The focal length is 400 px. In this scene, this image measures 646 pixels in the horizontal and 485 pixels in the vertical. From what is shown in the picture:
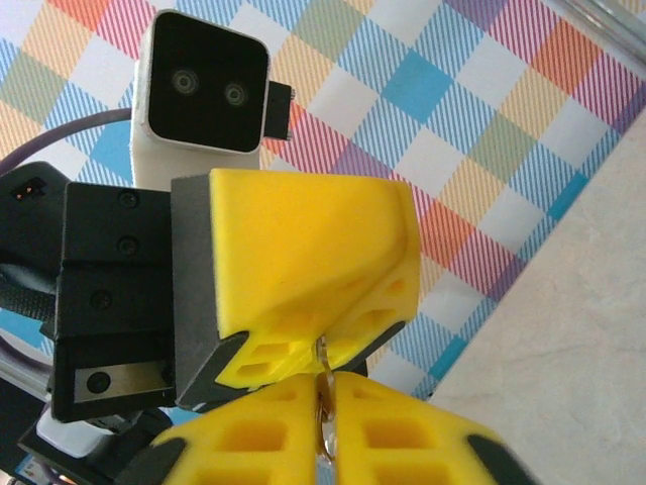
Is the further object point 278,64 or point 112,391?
point 278,64

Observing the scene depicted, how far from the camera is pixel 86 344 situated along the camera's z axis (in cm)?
11.2

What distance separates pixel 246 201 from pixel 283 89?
0.097 m

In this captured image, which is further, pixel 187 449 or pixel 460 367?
pixel 460 367

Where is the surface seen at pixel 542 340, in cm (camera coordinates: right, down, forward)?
(28.2, 12.1, 49.4)

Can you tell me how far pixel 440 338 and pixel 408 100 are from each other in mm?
416

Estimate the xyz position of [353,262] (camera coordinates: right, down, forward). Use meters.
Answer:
(0.006, 0.003, 0.070)

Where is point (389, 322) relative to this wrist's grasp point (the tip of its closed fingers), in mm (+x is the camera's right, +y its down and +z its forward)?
(15, -16, 2)

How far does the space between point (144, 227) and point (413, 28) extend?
0.650m

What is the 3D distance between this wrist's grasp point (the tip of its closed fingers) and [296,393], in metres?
0.015

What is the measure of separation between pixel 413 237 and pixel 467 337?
2.314 feet

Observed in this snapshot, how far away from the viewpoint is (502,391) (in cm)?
50.6

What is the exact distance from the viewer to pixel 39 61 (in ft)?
2.088

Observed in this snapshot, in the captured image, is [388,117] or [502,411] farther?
[388,117]

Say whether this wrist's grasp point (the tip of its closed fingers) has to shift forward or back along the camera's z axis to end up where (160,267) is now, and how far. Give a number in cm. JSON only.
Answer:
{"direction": "forward", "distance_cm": 2.9}

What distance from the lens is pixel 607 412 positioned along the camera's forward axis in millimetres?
368

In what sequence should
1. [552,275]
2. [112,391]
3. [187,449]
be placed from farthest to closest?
[552,275]
[112,391]
[187,449]

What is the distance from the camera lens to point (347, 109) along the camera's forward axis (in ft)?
2.135

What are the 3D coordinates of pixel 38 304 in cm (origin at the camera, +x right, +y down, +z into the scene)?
(-12.2, 2.7, 17.2)

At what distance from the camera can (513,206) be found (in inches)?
26.67

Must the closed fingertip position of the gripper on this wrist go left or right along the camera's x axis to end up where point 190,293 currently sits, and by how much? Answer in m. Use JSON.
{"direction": "left", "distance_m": 0.030}

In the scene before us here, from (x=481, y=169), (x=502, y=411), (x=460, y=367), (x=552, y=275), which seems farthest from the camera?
(x=481, y=169)

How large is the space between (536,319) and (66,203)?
0.562 meters

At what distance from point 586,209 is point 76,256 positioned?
646 millimetres

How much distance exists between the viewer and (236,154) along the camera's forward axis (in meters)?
0.148

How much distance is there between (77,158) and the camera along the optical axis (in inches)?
25.93

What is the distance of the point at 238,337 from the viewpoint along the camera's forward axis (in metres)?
0.073
